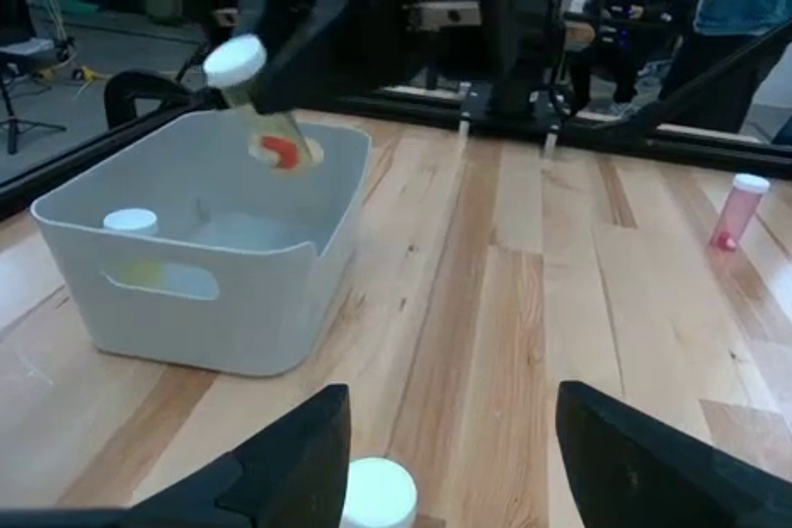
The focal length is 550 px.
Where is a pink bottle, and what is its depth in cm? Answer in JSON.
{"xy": [748, 186], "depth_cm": 46.3}
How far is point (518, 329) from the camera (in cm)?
36.5
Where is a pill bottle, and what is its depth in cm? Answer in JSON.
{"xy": [380, 493], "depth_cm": 18.2}
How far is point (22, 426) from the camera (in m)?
0.263
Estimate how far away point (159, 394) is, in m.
0.287
